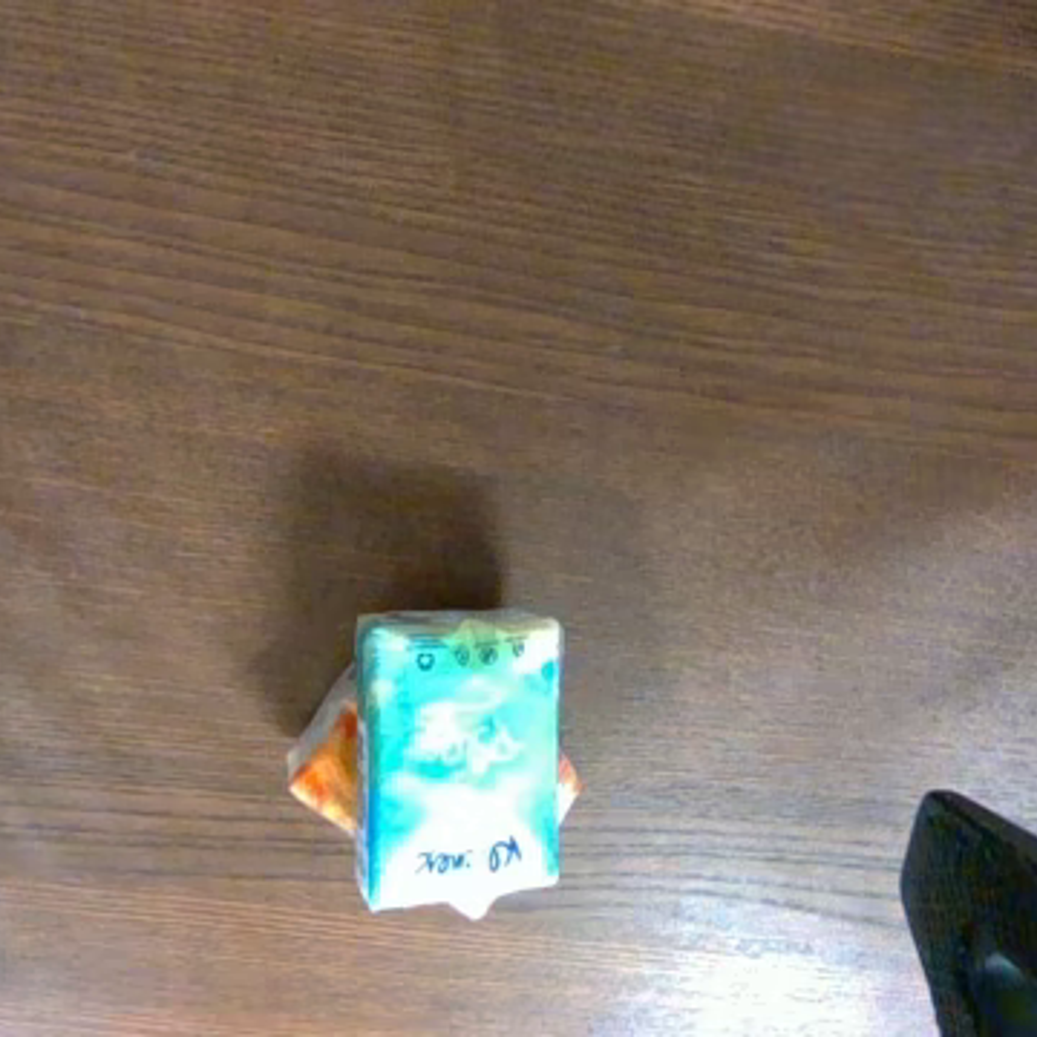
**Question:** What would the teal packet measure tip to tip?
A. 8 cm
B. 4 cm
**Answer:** A

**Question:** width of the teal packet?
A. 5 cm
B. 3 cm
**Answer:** A

